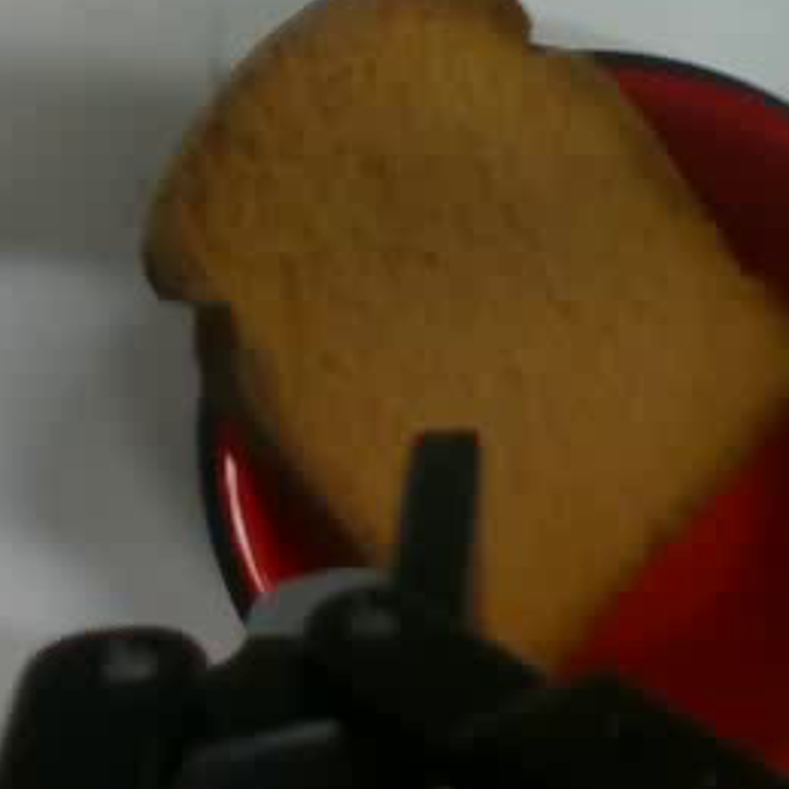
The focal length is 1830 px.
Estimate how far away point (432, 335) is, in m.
0.360
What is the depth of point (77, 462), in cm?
41.3
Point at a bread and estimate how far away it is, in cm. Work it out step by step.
Pixel: (444, 232)
Opposite edges: (238, 67), (687, 515)
Size in the image = sqrt((687 - 238)^2 + (515 - 67)^2) = 634 px
True size ≈ 13.3 cm
Depth = focal length * true size / size in the image = 1830 * 13.3 / 634 = 38.4 cm
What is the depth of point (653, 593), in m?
0.402
